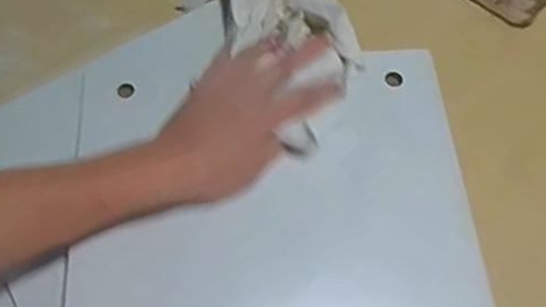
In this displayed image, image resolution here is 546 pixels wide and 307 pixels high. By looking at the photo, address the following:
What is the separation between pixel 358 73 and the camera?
0.527 metres

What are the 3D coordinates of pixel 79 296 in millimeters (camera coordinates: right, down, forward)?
(-147, 108, 483)

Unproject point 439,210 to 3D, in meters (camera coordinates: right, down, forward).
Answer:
(0.131, 0.044, 0.544)

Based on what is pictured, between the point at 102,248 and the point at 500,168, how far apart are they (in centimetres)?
35.6

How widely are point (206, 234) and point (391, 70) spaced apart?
0.666 feet

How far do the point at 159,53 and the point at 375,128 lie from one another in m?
0.199

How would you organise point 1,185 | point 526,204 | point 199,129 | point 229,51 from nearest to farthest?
point 1,185 < point 199,129 < point 229,51 < point 526,204

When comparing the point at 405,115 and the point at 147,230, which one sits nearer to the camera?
the point at 147,230

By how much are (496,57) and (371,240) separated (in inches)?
9.19

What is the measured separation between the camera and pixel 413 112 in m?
0.543

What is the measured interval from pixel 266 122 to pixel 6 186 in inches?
7.54

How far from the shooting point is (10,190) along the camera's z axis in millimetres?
396

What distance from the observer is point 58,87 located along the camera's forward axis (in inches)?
21.48

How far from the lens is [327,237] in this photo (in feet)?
1.765

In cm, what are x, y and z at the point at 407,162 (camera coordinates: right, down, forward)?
(10.7, 0.6, 54.1)

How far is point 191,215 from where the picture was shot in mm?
500

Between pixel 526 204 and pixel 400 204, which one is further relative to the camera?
pixel 526 204

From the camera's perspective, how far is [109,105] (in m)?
0.565

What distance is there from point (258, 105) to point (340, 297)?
177 mm

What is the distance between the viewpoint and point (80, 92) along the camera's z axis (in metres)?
0.552

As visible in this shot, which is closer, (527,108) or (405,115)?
(405,115)

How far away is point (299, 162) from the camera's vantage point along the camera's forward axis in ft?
1.694

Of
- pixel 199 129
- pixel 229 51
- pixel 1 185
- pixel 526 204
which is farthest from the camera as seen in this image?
pixel 526 204
